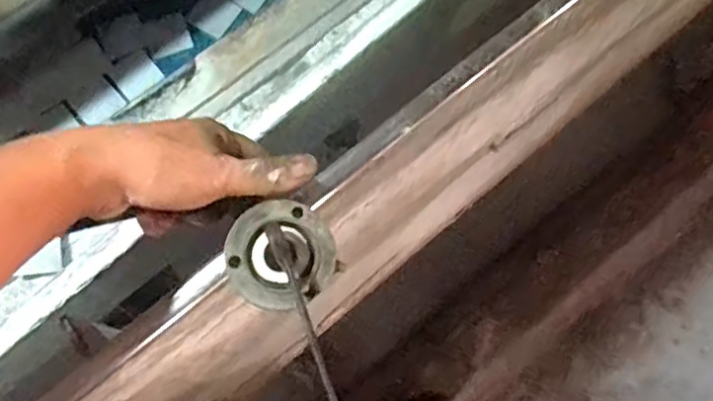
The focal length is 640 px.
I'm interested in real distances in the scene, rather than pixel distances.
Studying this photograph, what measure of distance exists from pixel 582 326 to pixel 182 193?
100.8cm

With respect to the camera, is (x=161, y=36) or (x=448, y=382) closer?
(x=161, y=36)

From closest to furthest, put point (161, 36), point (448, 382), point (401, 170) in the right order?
1. point (401, 170)
2. point (161, 36)
3. point (448, 382)

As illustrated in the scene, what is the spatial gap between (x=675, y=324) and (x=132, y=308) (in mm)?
1033

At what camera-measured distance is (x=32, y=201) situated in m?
0.317

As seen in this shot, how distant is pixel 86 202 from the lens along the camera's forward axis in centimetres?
34.3

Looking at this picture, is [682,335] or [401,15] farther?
[682,335]

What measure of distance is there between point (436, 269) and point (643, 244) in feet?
1.242

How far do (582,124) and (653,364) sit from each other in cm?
46.9

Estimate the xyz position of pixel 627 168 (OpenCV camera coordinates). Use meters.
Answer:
(0.499, -0.059, 1.181)

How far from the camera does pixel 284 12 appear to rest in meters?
0.701

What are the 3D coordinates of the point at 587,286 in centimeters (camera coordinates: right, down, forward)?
(42.6, 16.0, 118.5)

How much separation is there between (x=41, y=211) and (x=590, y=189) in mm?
1054

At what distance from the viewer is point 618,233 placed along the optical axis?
1172mm

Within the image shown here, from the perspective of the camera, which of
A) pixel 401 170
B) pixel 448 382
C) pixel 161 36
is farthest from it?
pixel 448 382

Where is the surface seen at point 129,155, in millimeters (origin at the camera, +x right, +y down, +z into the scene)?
(-123, -24, 350)

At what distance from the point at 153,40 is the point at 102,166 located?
38.3 centimetres

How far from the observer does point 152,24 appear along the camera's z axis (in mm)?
686

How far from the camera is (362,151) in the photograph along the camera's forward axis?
45.3 cm

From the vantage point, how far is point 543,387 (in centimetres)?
119.5

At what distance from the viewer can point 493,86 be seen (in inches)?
20.17

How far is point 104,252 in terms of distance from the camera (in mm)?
520

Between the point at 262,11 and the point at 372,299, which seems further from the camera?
the point at 372,299
